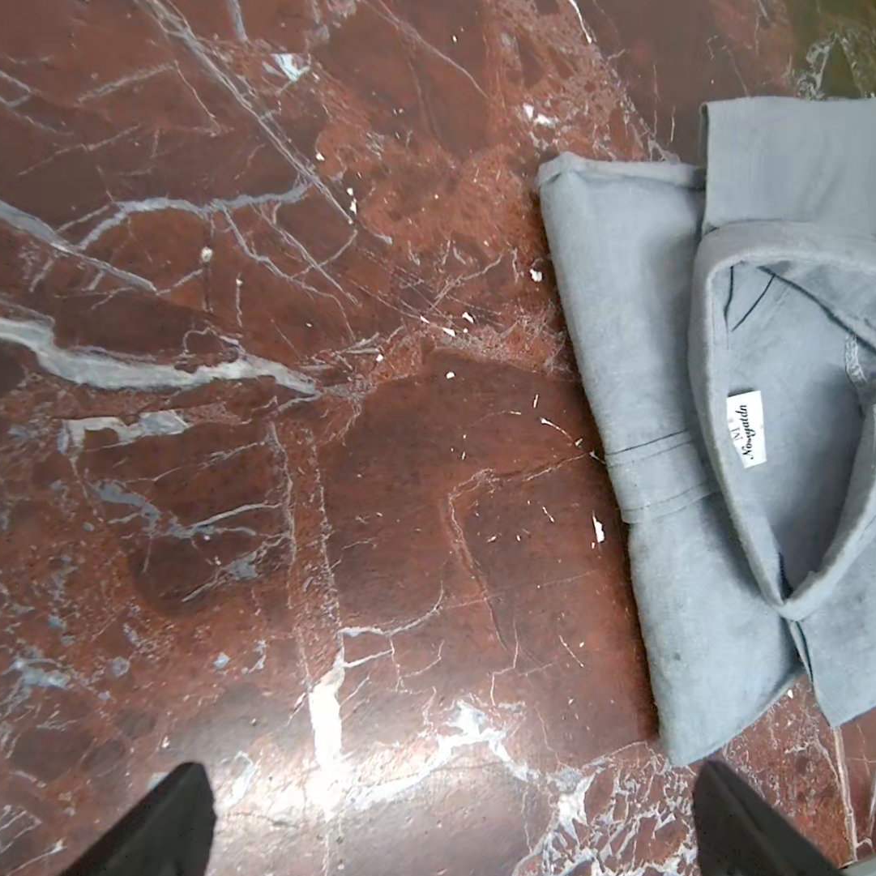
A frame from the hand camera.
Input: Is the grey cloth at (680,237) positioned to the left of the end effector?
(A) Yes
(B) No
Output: (B)
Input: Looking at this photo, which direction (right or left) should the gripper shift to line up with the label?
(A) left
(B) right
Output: (B)
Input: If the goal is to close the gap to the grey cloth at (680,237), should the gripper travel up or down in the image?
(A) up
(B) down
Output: (A)
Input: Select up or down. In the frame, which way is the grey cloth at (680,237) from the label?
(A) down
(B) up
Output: (B)
